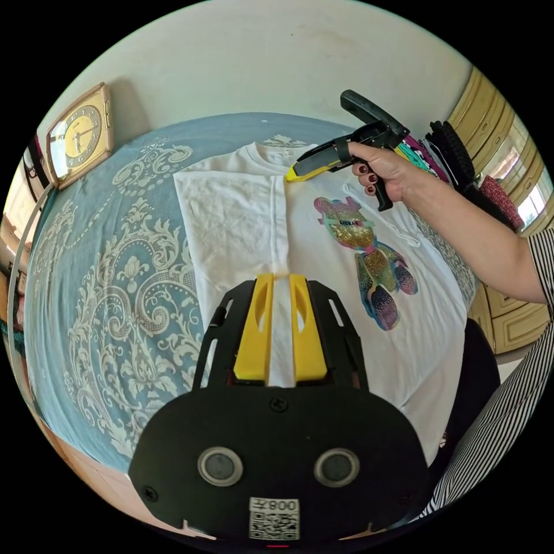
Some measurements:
Camera-to-point at (382, 222) range (mm)? Leave out the unit.
275
depth from camera for the point at (250, 259)
Use mm. Leave out the unit.
200
distance camera the point at (306, 341)
Use mm. Leave out the unit.
74
depth from camera for the point at (391, 400)
Use mm. Leave out the unit.
158
Along the viewing direction, how far away is the point at (374, 369) (mm)? Leave out the unit.
173
What distance separates the point at (374, 369) from the point at (250, 259) (mm)? Leave out the unit.
218
From the camera's point of view, is the point at (250, 232) more than 300 millimeters away? (yes/no)
No
